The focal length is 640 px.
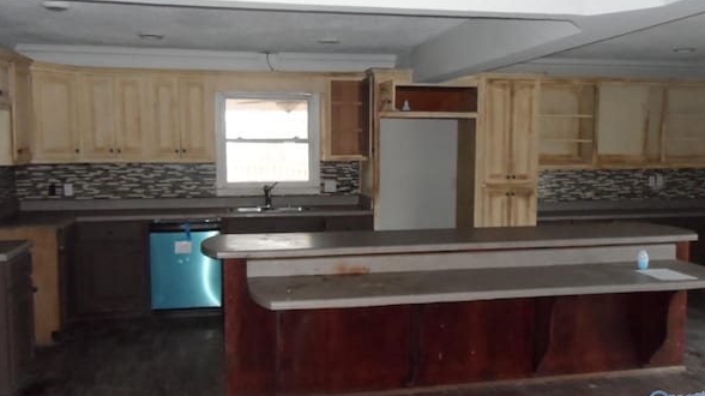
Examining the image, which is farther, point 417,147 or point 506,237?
point 417,147

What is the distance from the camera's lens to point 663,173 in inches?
274

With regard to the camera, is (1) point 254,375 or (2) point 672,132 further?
(2) point 672,132

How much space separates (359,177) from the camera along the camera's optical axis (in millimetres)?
6351

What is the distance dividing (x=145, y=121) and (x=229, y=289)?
2588 mm

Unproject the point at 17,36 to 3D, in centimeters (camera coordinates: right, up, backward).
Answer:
(-268, 129, -511)

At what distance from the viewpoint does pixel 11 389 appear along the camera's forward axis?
12.0ft

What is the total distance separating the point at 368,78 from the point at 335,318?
9.19 ft

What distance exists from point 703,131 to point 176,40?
5.21 metres

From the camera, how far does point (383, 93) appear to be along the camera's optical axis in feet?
18.8

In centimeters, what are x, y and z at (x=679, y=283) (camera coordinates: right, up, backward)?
(179, -47, -356)

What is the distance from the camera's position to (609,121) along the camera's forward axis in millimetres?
6372

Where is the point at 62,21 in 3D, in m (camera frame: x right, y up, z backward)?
(-2.03, 1.24, -4.48)

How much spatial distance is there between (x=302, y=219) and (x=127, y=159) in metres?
1.63

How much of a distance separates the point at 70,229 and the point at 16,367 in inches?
64.2

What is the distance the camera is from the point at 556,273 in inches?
149

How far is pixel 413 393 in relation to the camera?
3874 millimetres

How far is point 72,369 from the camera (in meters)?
4.25

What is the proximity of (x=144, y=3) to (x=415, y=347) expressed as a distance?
2.43 meters

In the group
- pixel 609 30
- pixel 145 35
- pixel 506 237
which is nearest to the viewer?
pixel 609 30

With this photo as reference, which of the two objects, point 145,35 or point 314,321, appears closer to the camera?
point 314,321

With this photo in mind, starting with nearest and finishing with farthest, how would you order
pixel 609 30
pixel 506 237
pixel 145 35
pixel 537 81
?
pixel 609 30
pixel 506 237
pixel 145 35
pixel 537 81

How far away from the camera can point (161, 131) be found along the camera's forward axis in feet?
18.6
